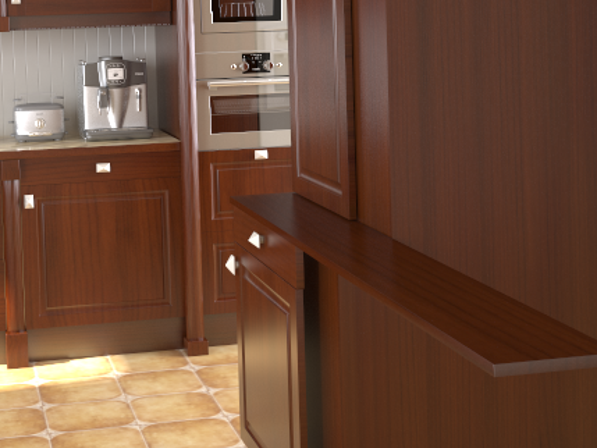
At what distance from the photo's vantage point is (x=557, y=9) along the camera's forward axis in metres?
2.75

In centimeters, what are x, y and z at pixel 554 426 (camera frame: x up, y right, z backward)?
(-45, 57, -291)

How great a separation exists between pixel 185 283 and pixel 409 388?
2.07 meters

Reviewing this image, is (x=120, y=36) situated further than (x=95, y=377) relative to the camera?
Yes

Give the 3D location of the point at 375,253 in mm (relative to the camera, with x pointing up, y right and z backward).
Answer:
(-58, 154, -2557)

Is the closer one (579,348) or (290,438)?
(579,348)

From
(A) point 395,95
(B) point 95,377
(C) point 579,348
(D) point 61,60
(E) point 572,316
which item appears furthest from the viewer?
(D) point 61,60

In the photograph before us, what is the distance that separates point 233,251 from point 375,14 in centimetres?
223

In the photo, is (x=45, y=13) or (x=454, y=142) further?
(x=45, y=13)

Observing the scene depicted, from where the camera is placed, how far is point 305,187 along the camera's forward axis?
3283 millimetres

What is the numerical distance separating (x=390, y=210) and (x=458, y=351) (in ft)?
2.81

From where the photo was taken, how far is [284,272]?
290cm

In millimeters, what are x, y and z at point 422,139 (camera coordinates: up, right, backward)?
(185, 269, -2712)

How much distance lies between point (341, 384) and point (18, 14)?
2.43 meters

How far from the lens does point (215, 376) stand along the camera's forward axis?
4.50m

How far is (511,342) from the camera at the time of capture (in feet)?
6.20

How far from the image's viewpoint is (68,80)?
16.8 feet

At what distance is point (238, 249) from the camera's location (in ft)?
11.0

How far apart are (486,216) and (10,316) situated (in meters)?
2.39

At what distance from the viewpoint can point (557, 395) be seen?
9.50 ft

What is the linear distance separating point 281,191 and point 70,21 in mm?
1056

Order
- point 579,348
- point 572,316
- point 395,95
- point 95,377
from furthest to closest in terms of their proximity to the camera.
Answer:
point 95,377
point 572,316
point 395,95
point 579,348

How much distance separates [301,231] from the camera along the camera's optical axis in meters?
2.82
